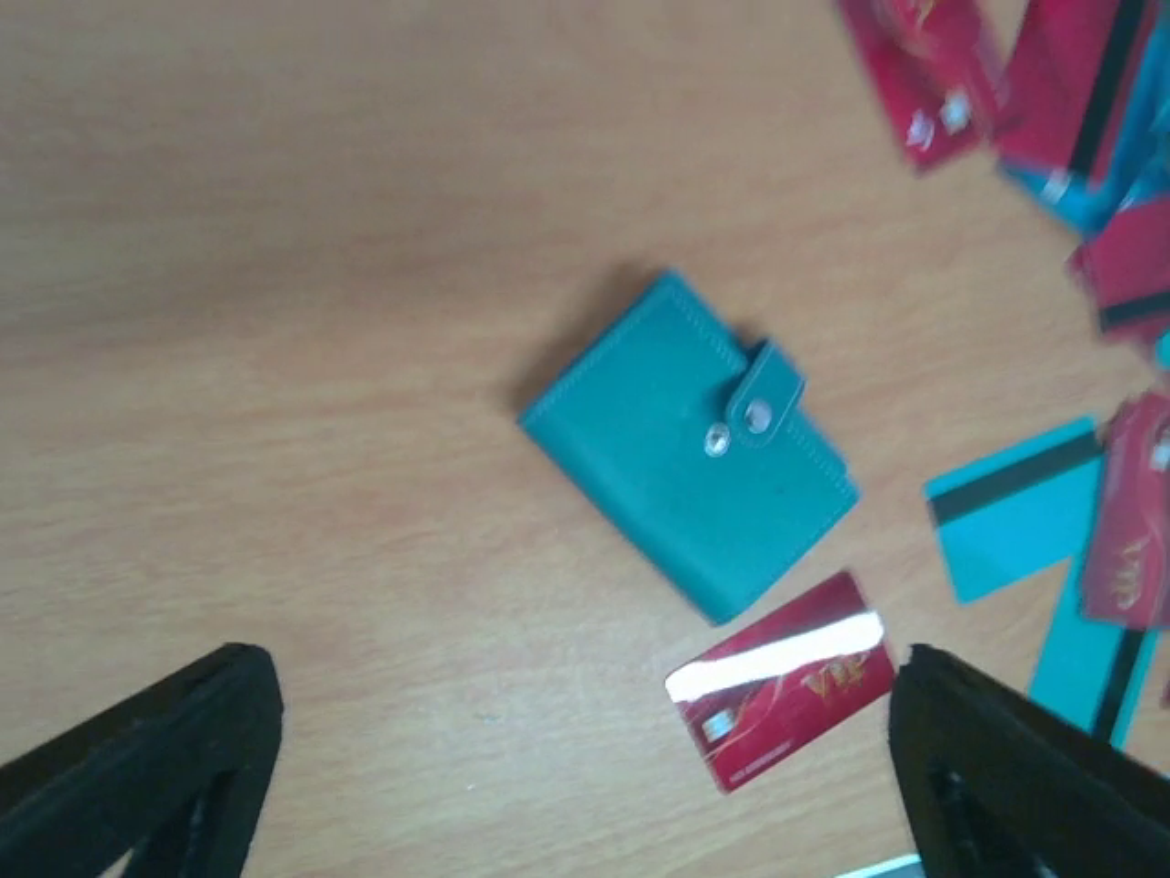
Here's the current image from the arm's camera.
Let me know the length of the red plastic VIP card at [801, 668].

Roughly 87 mm at its longest.

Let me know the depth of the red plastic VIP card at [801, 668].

Around 278 mm.

